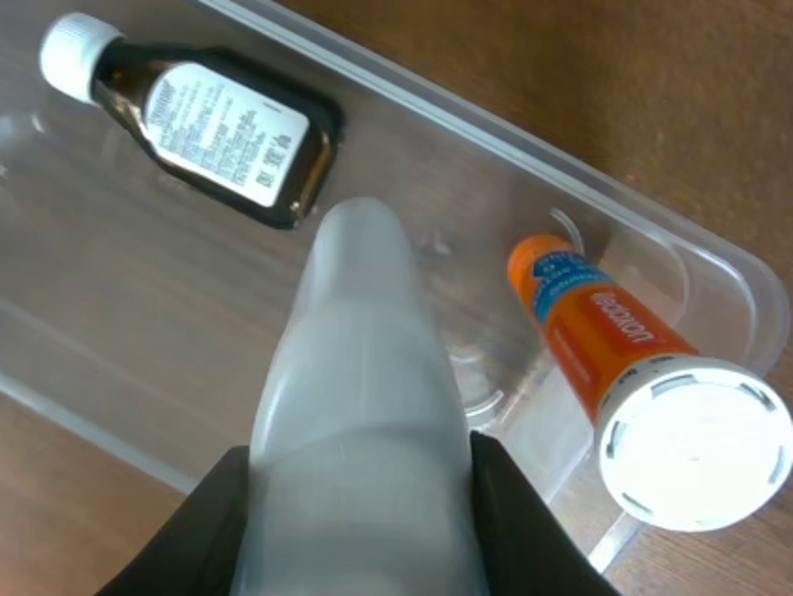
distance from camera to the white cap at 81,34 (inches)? 8.8in
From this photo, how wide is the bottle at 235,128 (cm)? 4.7cm
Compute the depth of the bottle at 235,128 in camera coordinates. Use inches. 8.6in
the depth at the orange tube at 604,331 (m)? 0.144m
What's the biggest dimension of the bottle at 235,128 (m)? 0.115m
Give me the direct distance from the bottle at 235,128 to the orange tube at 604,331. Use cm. 13.9cm
